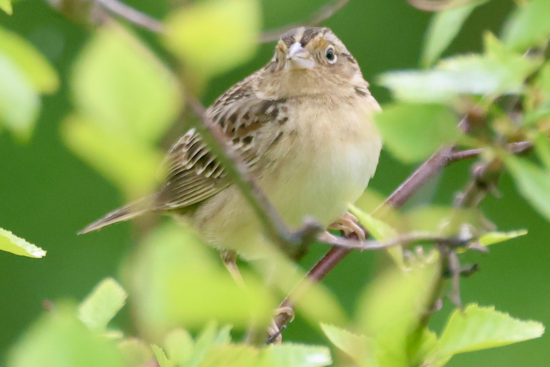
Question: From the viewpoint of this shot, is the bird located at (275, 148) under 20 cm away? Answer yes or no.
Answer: No

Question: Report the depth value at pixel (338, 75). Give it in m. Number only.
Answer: 0.364

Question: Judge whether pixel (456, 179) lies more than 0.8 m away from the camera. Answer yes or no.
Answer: No

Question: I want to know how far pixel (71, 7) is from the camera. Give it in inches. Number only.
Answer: 7.4

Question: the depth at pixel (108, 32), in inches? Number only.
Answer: 7.1

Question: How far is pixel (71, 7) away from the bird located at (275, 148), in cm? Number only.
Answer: 16.6

